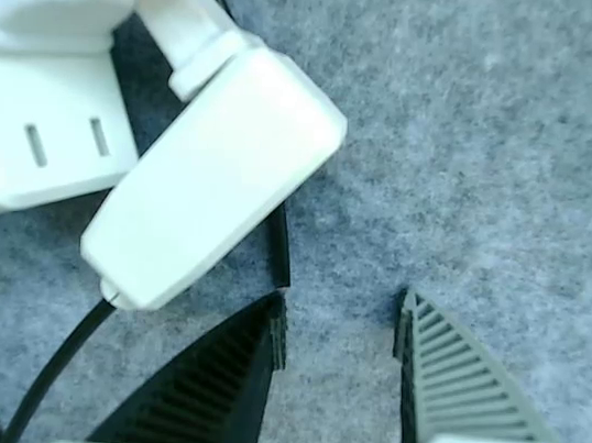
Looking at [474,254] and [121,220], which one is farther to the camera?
[474,254]

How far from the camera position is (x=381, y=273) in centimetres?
11.4

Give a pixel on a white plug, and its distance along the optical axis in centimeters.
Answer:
(215, 172), 7.6 centimeters

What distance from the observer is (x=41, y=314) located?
122mm

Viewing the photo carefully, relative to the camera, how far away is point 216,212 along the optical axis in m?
0.08

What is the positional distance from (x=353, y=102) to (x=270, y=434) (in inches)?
3.38

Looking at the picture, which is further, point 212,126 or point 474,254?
point 474,254

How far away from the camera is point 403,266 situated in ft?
0.37

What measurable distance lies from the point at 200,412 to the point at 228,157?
4.5 centimetres

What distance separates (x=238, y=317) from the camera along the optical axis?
0.360ft

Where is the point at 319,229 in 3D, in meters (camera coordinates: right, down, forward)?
(0.005, 0.002, 0.112)

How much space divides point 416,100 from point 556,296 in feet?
0.18

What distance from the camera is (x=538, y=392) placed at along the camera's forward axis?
12.1cm

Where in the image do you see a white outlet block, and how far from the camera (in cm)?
[43, 139], 7.9 cm

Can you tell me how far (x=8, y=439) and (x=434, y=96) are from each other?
0.12 m

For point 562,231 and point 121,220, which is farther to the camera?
point 562,231

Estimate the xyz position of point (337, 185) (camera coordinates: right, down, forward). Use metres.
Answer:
(0.009, -0.008, 0.109)

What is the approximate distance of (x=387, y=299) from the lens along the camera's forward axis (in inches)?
4.55

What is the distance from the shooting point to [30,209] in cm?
11.4
